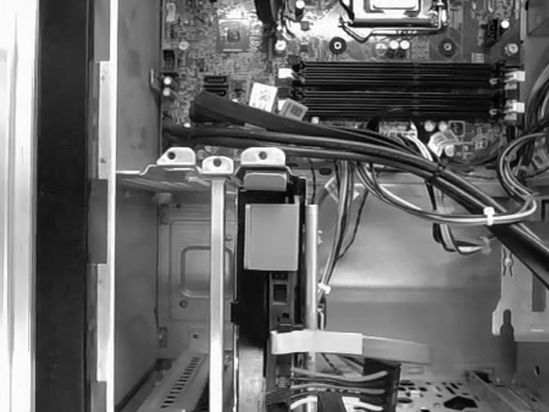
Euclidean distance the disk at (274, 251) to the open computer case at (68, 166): 0.083m
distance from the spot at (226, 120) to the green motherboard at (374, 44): 0.130m
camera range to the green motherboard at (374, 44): 0.335m
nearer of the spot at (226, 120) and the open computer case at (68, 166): the open computer case at (68, 166)
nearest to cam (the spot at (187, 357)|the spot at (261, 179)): the spot at (261, 179)
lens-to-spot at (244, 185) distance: 0.191m
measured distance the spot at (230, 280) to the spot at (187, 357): 0.150m
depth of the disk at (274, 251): 0.190m
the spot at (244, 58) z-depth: 0.337m
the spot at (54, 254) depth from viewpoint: 0.175m
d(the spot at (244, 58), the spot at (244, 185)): 0.174m
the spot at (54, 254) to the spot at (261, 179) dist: 0.081m
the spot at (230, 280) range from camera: 0.199m
